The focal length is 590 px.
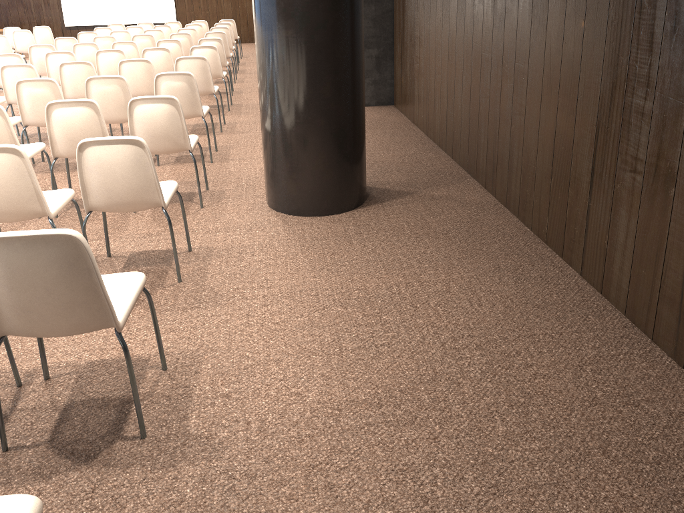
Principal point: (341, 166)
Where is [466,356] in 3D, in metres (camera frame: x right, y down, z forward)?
(0.56, 0.86, 2.65)

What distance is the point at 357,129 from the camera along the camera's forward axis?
4263 mm

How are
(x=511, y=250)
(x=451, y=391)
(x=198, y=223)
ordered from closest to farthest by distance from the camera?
(x=451, y=391), (x=511, y=250), (x=198, y=223)

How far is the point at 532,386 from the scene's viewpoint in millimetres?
2444

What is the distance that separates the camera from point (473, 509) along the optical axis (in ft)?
6.18

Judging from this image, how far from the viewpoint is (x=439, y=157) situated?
18.5 feet

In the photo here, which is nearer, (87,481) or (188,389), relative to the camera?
(87,481)

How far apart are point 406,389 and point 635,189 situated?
143cm

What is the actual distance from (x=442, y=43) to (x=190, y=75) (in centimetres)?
240

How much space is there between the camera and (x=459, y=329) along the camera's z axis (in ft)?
9.37

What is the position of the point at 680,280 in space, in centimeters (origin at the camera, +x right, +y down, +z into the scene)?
(145, 49, 250)

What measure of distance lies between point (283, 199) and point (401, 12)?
12.4 feet

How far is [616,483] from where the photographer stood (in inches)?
77.4

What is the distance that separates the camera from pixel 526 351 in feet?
8.79

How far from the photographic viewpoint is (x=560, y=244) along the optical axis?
3542 millimetres

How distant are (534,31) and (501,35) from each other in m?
0.52

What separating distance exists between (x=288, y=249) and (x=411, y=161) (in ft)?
6.85

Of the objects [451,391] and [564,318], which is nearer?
[451,391]

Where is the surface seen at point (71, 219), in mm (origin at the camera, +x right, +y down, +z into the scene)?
(-2013, 397, 4361)

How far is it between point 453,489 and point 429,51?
4763 mm

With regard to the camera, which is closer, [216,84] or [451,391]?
[451,391]

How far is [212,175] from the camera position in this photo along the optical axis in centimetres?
528

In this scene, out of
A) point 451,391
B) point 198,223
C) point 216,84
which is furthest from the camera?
point 216,84
